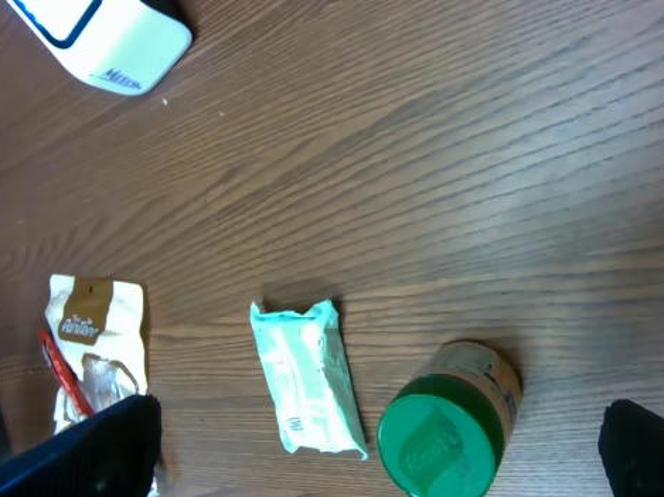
30cm forward along the gripper axis — would that still leave it short of the green packet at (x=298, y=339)?

nope

right shift needed to reach the green packet?

nope

